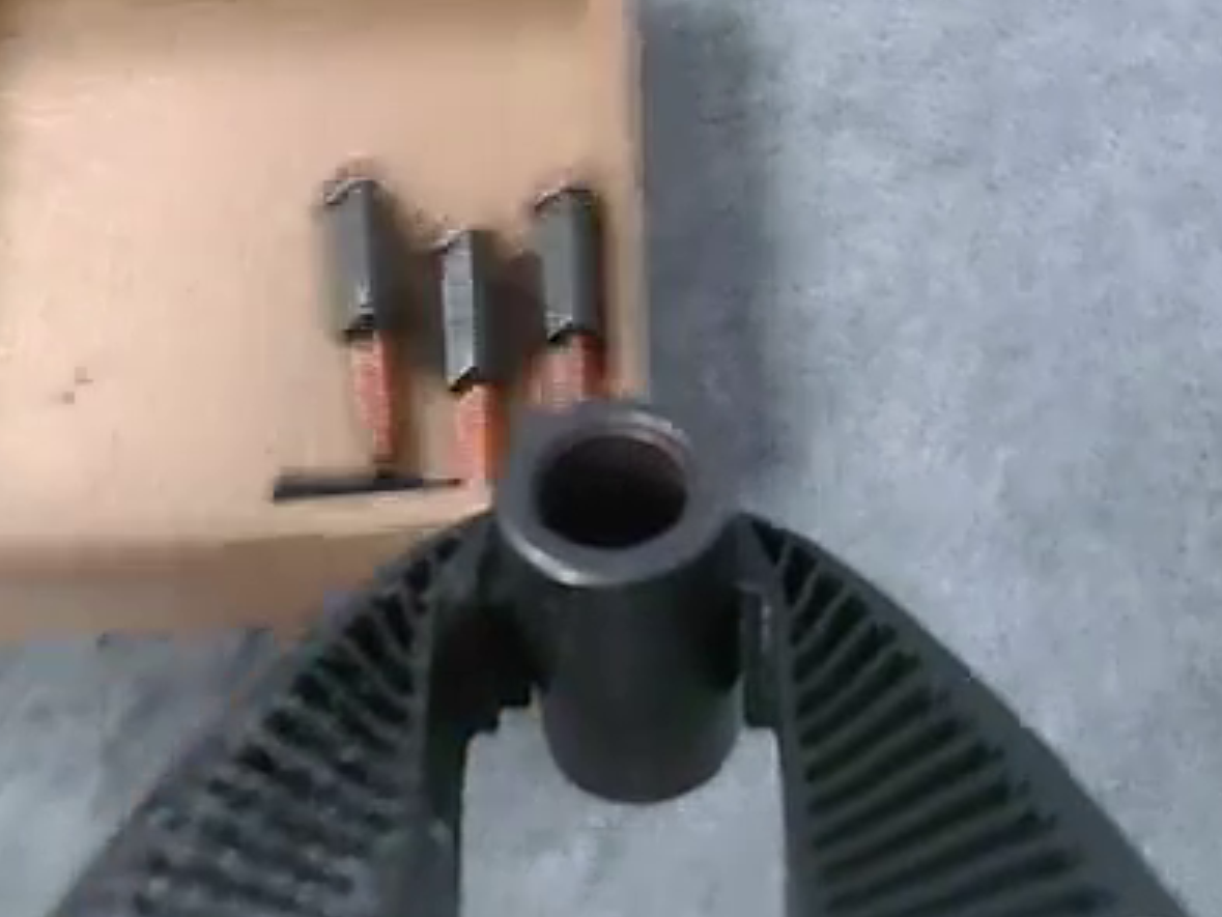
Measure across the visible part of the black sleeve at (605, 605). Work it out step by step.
Actual span ≈ 1.9 cm
Edges: (523, 624), (741, 574)
Span in the image = √((741 - 523)² + (624 - 574)²) = 224 px
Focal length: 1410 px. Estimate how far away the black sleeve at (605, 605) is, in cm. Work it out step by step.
Distance = focal length × actual span / span in the image = 1410 × 1.9 / 224 = 12.0 cm
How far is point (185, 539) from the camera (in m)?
0.25
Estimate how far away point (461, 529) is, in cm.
12.8
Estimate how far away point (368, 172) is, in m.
0.35
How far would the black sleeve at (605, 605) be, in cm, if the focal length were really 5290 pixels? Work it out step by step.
Distance = focal length × actual span / span in the image = 5290 × 1.9 / 224 = 44.9 cm
